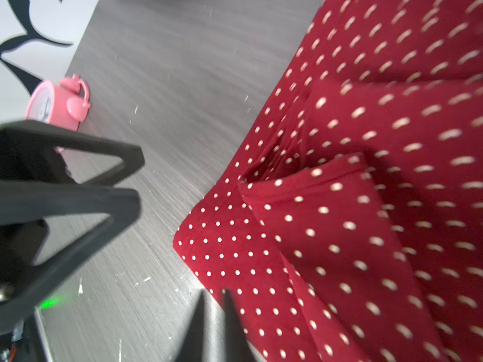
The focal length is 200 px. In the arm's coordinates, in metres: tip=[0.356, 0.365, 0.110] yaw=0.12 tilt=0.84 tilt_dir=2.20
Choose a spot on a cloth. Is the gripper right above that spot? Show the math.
Cloth: pixel (353, 229)
Where the gripper would land: (259, 273)
Error right in the picture ≈ 0.061 m
Error up in the picture ≈ 0.029 m
Picture right, in the arm's axes = (cos(yaw), sin(yaw)) = (cos(0.12), sin(0.12)) = (0.993, 0.120)
Picture up, in the arm's axes = (-sin(yaw), cos(yaw)) = (-0.120, 0.993)
Move = error right · picture right + error up · picture up = 0.061 · (0.993, 0.120) + 0.029 · (-0.120, 0.993) = (0.057, 0.036) m
Goal = tip + move = (0.356, 0.365) + (0.057, 0.036) = (0.413, 0.401) m
Distance to move = √(0.057² + 0.036²) = 0.067 m
Lined up (within 0.02 m)? 0.067 ≥ 0.02, so no
